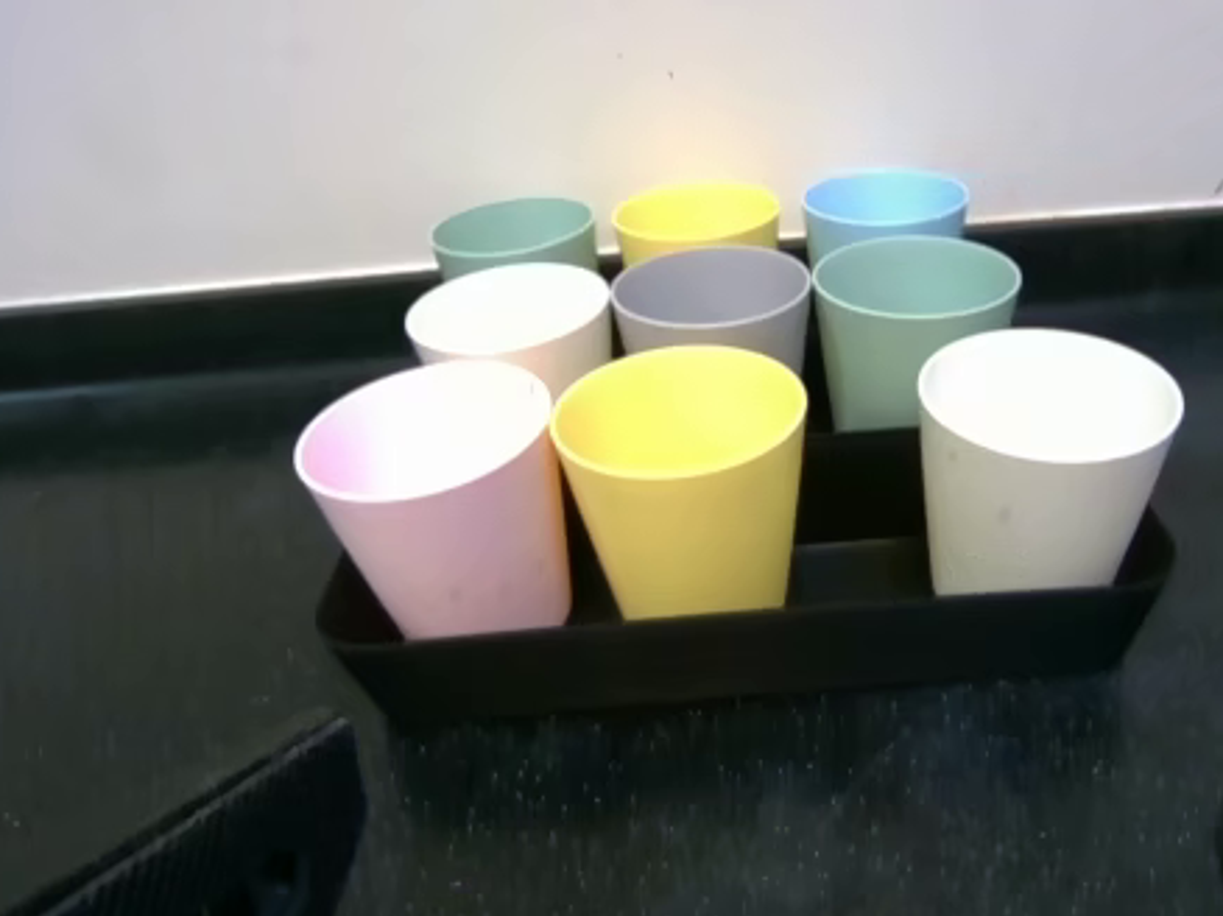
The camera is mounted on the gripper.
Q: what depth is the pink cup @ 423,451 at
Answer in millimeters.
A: 298mm
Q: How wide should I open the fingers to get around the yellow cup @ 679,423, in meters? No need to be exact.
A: 0.06m
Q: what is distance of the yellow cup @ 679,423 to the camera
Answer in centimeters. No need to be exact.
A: 30cm
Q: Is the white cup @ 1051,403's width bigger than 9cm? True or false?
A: False
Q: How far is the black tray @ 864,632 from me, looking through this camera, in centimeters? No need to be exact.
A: 27cm
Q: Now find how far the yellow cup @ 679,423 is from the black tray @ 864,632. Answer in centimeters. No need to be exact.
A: 9cm
